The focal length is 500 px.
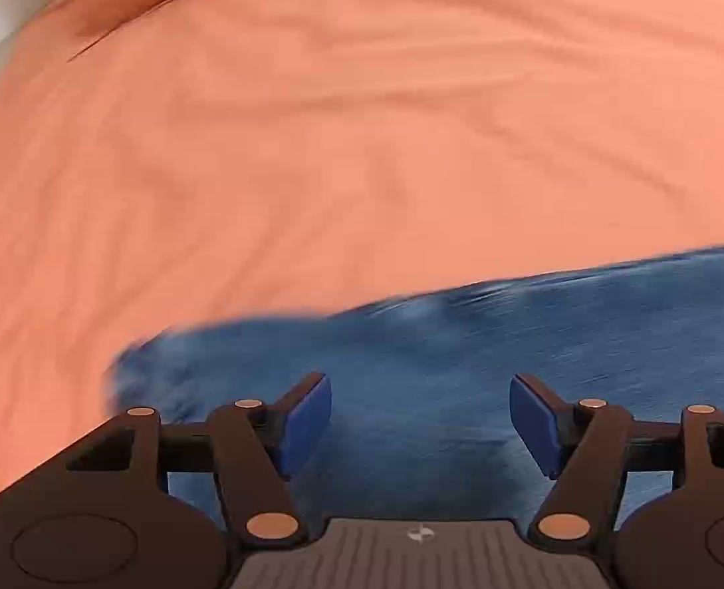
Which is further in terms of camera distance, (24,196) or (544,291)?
(24,196)

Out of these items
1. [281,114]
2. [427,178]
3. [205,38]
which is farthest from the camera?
[205,38]

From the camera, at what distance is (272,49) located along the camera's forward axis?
0.49m

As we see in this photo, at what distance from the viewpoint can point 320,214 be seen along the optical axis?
1.196 feet

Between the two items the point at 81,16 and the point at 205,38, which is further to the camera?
the point at 81,16

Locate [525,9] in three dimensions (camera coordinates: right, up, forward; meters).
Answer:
(0.161, 0.289, 0.421)

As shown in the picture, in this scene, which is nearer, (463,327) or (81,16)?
(463,327)

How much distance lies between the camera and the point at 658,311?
0.835 ft

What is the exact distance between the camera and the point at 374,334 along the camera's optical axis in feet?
0.81

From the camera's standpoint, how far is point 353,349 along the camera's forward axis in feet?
0.80

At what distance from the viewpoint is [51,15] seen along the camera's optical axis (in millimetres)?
794

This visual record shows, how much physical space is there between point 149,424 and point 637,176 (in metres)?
0.35

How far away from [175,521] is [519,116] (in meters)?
0.38

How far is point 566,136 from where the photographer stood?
34.4cm

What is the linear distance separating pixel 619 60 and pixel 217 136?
1.253ft

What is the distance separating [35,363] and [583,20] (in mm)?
610

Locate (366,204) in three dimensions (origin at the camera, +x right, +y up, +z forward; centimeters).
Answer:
(0.3, 6.6, 35.8)

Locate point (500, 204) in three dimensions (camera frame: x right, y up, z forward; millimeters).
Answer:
(97, 63, 332)

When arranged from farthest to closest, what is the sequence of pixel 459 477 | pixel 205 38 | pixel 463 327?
pixel 205 38 → pixel 463 327 → pixel 459 477

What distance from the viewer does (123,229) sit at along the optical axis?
0.41 m

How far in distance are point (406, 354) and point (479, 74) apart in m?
0.28

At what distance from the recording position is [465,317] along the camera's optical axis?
9.96 inches

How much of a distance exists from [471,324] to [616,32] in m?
0.35
